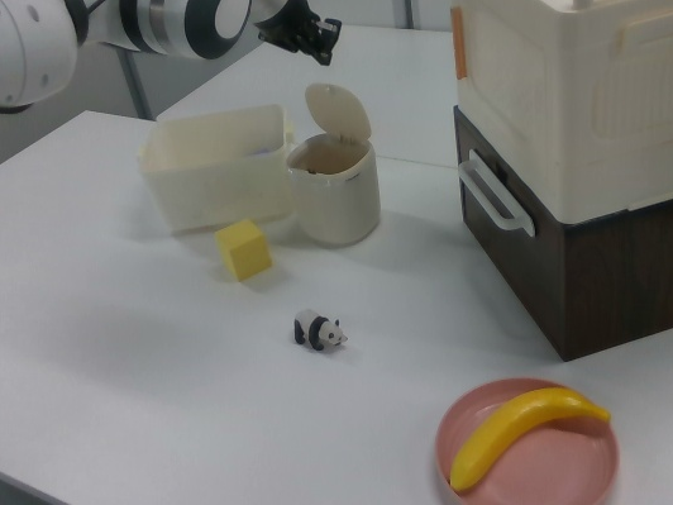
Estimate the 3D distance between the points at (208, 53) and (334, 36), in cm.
22.6
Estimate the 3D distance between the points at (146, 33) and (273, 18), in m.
0.177
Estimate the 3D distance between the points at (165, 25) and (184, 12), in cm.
3.0
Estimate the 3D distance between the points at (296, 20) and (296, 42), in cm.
7.7
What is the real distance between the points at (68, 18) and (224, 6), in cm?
19.9
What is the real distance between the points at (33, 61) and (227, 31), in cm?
25.2
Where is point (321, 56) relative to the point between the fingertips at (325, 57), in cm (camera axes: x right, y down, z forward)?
-0.4, 0.3, -2.6
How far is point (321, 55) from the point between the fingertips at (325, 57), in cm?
2.6
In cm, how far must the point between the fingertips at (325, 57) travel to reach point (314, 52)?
4.3
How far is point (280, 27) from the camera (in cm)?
97.2
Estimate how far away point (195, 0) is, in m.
0.802
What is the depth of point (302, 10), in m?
0.981
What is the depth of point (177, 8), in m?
0.804
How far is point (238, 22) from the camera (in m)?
0.844
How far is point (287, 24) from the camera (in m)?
0.974
